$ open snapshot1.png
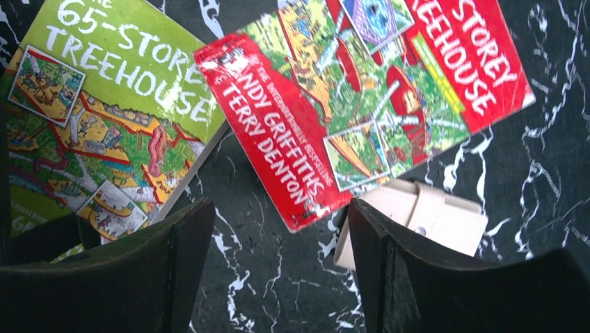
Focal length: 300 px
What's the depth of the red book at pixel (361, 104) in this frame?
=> I'd estimate 0.199 m.
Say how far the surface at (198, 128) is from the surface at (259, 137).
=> 0.044 m or so.
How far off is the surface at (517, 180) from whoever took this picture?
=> About 0.248 m from the camera.
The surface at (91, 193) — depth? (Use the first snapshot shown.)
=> The depth is 0.204 m.
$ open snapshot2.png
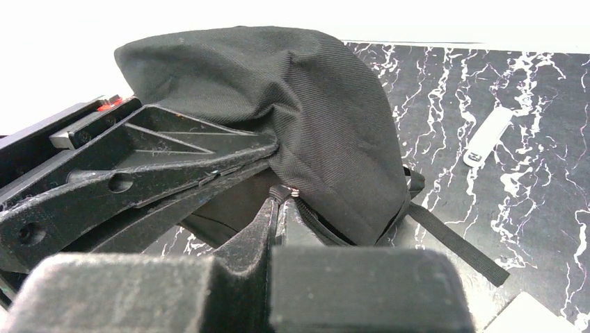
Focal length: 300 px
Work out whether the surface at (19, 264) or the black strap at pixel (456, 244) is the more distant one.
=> The black strap at pixel (456, 244) is further away.
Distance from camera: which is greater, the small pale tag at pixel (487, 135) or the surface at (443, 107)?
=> The surface at (443, 107) is further away.
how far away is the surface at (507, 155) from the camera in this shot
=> I'd say 0.485 m.
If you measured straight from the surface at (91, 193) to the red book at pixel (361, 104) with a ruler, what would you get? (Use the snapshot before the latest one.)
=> Estimated: 0.192 m.
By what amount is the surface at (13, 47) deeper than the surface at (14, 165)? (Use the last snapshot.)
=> By about 0.490 m.
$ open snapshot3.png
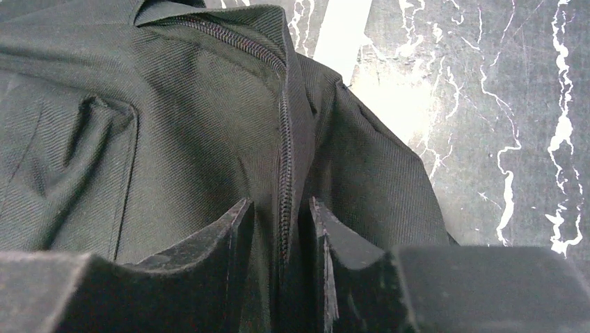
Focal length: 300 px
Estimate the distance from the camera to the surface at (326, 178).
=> About 0.192 m.
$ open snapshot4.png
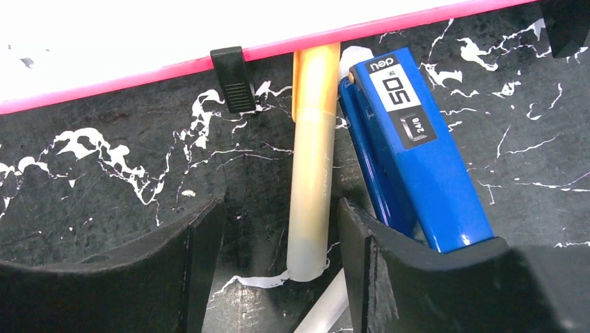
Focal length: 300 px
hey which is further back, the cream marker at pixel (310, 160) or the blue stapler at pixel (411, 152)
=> That's the cream marker.
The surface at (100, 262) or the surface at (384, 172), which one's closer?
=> The surface at (100, 262).
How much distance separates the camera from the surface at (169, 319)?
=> It's about 0.081 m away.
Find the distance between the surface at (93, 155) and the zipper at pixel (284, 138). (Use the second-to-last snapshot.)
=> 0.110 m
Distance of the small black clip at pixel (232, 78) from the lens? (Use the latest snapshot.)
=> About 0.129 m.
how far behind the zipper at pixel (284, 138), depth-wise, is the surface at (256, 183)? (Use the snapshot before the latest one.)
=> By about 0.038 m.
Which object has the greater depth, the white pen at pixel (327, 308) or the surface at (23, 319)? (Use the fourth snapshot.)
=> The white pen at pixel (327, 308) is farther.
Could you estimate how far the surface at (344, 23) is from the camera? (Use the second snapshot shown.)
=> Maybe 0.728 m.
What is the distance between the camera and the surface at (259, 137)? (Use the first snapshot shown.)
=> About 0.189 m.
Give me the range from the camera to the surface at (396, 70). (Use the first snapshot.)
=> It's about 0.199 m away.
